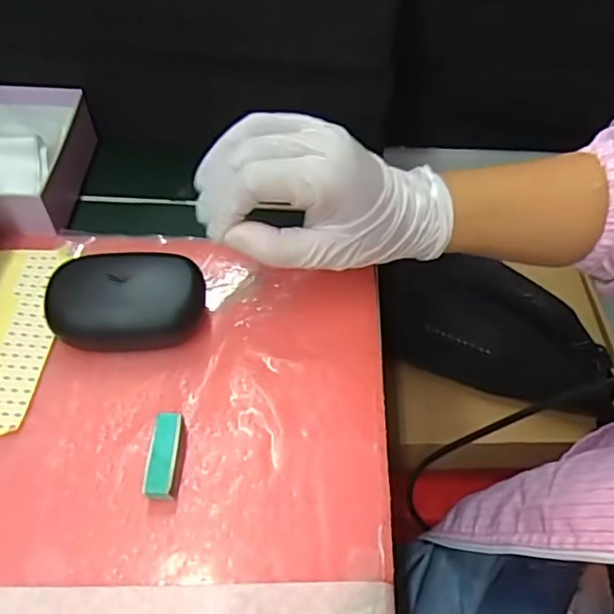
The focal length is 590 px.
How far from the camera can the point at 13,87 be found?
41.6cm

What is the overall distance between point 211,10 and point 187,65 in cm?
4.0

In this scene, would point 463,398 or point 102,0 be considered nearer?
point 102,0

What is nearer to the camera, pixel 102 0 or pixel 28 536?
pixel 28 536

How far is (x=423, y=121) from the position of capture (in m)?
0.85

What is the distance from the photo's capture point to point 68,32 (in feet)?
1.25

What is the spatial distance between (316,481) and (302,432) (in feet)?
0.09

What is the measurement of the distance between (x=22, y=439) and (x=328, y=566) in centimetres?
16.6

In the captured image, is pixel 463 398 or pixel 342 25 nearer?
pixel 342 25

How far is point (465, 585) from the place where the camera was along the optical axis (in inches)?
15.19

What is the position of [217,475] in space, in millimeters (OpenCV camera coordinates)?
(-45, 85, 297)

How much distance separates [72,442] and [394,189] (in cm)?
21.5

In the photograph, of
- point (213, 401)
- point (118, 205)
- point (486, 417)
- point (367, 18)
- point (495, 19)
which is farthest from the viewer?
point (495, 19)

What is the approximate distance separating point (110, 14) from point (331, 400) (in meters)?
0.27

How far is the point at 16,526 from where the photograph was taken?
0.28 metres

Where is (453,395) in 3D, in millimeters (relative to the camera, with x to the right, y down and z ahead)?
(140, 84, 562)

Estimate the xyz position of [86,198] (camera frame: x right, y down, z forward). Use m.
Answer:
(-0.157, -0.078, 0.421)

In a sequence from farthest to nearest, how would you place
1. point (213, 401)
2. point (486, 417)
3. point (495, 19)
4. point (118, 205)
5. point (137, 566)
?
point (495, 19) → point (486, 417) → point (118, 205) → point (213, 401) → point (137, 566)

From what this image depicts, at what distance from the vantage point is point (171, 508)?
0.936 ft

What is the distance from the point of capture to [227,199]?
29.7 centimetres

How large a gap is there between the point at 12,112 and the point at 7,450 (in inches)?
9.97

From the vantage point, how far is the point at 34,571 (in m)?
0.27

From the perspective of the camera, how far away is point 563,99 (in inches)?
32.07
